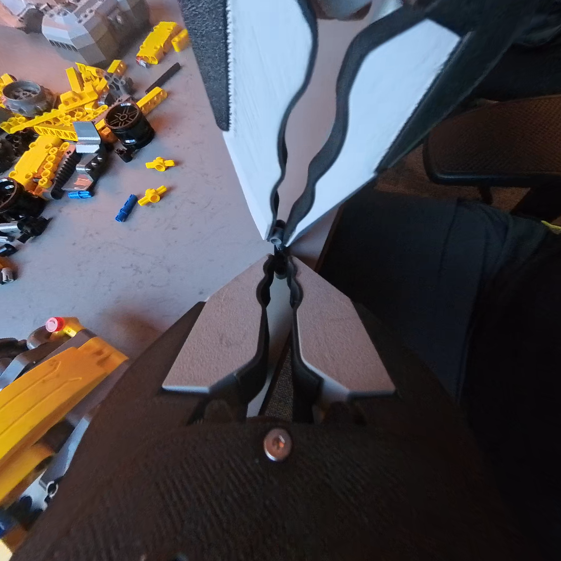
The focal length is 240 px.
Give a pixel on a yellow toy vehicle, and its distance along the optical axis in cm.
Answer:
[45, 379], 10.1 cm

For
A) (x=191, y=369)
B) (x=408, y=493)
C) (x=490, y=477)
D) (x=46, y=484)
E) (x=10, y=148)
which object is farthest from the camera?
(x=10, y=148)

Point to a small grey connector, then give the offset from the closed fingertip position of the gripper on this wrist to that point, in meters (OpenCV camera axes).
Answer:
(275, 237), offset (-0.003, -0.010, -0.013)

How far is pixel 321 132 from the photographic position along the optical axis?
188 mm

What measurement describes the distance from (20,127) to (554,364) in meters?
0.451

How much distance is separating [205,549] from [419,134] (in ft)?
0.403

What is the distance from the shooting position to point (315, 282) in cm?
10.7

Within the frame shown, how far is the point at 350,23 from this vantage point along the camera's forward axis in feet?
0.756

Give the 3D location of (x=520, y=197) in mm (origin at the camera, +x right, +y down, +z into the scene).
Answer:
(858, -299, 842)

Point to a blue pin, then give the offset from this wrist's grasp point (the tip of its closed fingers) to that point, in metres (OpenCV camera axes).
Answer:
(126, 207), offset (-0.117, -0.040, 0.026)

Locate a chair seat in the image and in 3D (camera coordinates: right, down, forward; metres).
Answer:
(500,145), at (0.197, -0.120, 0.210)

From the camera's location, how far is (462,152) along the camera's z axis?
0.714ft

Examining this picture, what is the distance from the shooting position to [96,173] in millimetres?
196

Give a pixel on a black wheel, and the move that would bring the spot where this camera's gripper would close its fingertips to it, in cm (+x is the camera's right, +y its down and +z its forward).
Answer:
(129, 124), offset (-12.0, -10.9, 3.5)

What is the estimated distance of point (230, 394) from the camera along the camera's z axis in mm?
67

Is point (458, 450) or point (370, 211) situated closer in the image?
point (458, 450)

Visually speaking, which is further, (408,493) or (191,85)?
(191,85)

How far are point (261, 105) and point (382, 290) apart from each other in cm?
19.0

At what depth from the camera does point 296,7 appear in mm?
62

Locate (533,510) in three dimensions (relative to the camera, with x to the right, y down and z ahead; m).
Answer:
(0.134, 0.122, 0.125)

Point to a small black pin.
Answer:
(279, 264)

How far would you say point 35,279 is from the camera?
0.561 ft

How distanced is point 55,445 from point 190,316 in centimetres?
7.8
